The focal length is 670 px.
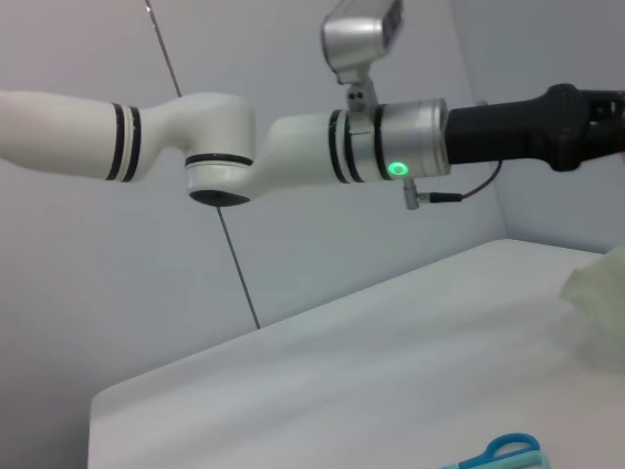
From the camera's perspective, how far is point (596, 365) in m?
0.524

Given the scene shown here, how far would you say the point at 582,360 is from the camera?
21.32 inches

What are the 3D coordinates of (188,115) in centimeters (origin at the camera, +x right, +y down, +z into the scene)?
(-10.1, -9.7, 55.4)

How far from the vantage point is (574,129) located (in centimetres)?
43.9

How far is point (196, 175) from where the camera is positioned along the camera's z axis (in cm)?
55.5

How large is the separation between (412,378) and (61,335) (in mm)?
464

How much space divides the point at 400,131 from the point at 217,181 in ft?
0.522

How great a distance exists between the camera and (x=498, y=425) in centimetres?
48.2

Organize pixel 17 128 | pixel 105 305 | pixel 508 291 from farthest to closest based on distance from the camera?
pixel 105 305 > pixel 508 291 > pixel 17 128

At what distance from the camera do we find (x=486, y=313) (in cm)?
70.7

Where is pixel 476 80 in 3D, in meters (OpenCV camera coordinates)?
(0.226, -0.213, 0.925)

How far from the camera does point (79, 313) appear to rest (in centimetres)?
84.2

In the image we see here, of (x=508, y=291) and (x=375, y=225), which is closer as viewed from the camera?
(x=508, y=291)

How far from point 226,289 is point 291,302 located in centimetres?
9.1

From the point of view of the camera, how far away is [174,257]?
2.837 ft

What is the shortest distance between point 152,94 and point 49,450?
45.9 cm

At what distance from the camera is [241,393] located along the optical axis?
68.7 cm

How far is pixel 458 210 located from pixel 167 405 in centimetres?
49.4

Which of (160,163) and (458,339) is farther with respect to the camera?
(160,163)

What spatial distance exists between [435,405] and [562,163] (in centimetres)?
21.8

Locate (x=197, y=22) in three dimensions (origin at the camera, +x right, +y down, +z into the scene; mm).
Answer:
(-140, -259, 832)

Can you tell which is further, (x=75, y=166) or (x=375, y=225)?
(x=375, y=225)

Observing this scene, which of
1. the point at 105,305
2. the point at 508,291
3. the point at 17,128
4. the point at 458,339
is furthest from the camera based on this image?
the point at 105,305
